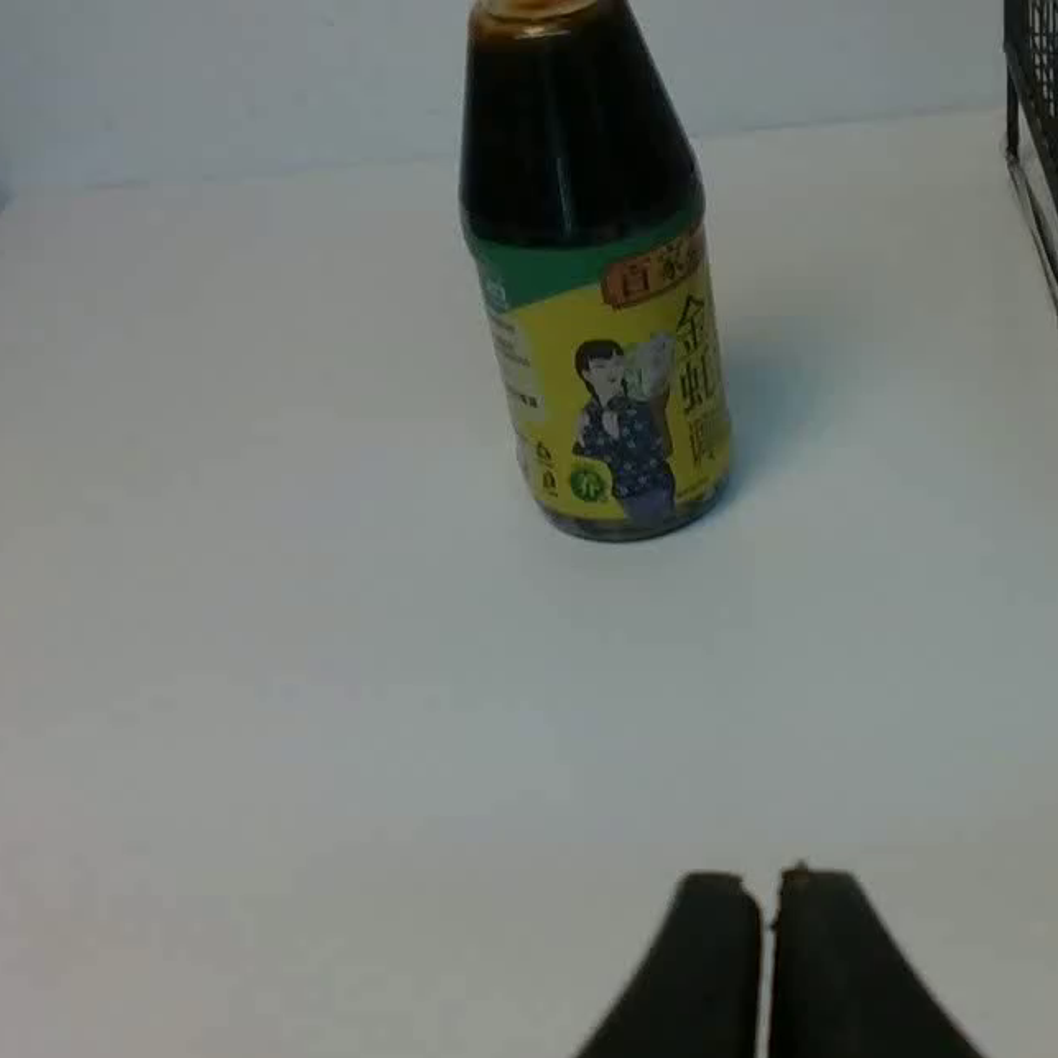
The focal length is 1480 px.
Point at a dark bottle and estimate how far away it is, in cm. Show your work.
Pixel: (578, 175)
Endpoints: (481, 278), (705, 252)
Size in pixels = sqrt((705 - 481)^2 + (278 - 252)^2) = 226 px
Real size: about 5.2 cm
Distance from the camera = focal length * real size / size in pixels = 1480 * 5.2 / 226 = 34.1 cm
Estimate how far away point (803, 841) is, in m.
0.30
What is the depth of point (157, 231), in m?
0.54
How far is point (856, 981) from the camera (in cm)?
9.5
